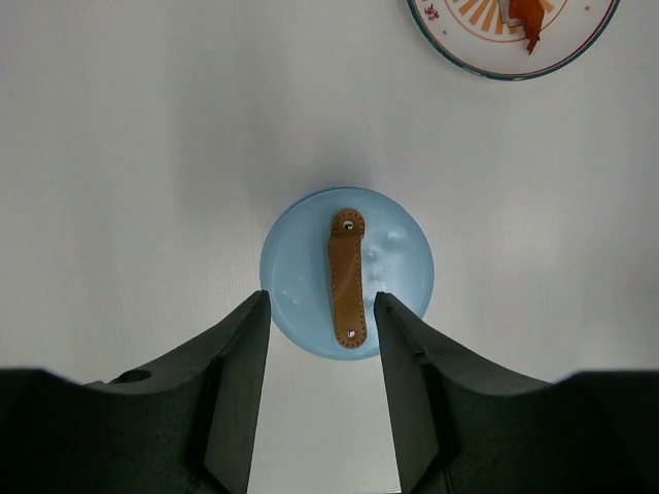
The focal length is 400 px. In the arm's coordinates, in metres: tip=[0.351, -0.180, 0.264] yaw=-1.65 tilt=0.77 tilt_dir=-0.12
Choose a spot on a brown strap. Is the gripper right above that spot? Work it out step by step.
Brown strap: at (348, 226)
Going straight down, the gripper lands at: (320, 270)
Offset right in the picture ≈ 0.015 m
Offset up in the picture ≈ 0.025 m
Picture right, in the arm's axes = (cos(yaw), sin(yaw)) = (cos(-1.65), sin(-1.65)) = (-0.079, -0.997)
Picture up, in the arm's axes = (-sin(yaw), cos(yaw)) = (0.997, -0.079)
Move = offset right * picture right + offset up * picture up = 0.015 * (-0.079, -0.997) + 0.025 * (0.997, -0.079) = (0.024, -0.017) m
Goal = tip + move = (0.351, -0.180) + (0.024, -0.017) = (0.375, -0.197) m
Distance to move = sqrt(0.024^2 + (-0.017)^2) = 0.029 m
Lined up (within 0.02 m)? 0.029 >= 0.02, so no
